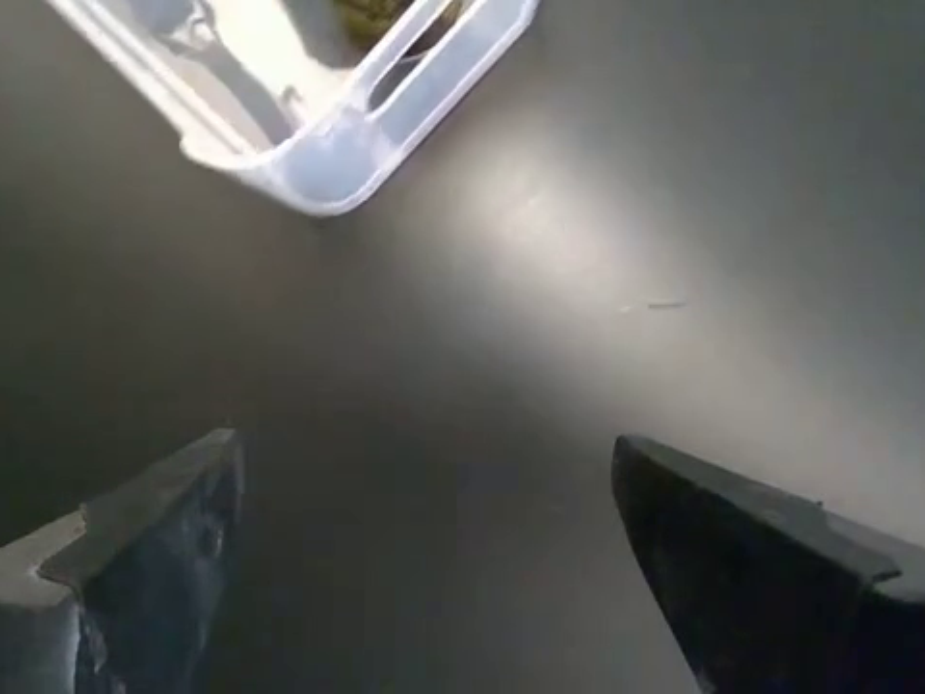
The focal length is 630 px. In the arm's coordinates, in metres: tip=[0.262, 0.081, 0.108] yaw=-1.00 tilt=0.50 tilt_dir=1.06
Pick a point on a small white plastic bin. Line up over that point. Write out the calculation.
Small white plastic bin: at (251, 70)
Where the gripper would land: (484, 429)
Error right in the image ≈ -0.088 m
Error up in the image ≈ 0.139 m
Image right, in the arm's axes = (cos(yaw), sin(yaw)) = (cos(-1.00), sin(-1.00)) = (0.540, -0.841)
Image up, in the arm's axes = (-sin(yaw), cos(yaw)) = (0.841, 0.540)
Move = error right × image right + error up × image up = -0.088 × (0.540, -0.841) + 0.139 × (0.841, 0.540) = (0.069, 0.149) m
Goal = tip + move = (0.262, 0.081) + (0.069, 0.149) = (0.331, 0.230) m
Distance to move = √(0.069² + 0.149²) = 0.164 m
Lined up to begin with (within 0.02 m)? 0.164 ≥ 0.02, so no
